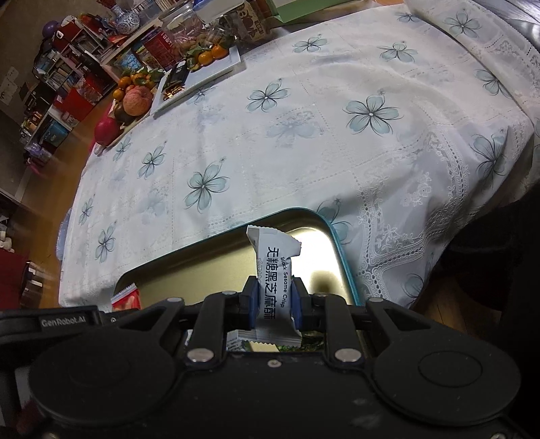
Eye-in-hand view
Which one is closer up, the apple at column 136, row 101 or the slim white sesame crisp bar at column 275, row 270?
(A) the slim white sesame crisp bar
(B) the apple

A

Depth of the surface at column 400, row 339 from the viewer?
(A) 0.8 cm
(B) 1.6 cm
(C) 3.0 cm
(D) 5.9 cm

D

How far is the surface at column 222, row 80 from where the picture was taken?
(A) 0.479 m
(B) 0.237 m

A

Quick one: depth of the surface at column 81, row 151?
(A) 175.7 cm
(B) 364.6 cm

A

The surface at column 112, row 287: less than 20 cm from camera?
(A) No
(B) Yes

A

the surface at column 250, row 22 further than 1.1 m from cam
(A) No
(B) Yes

A

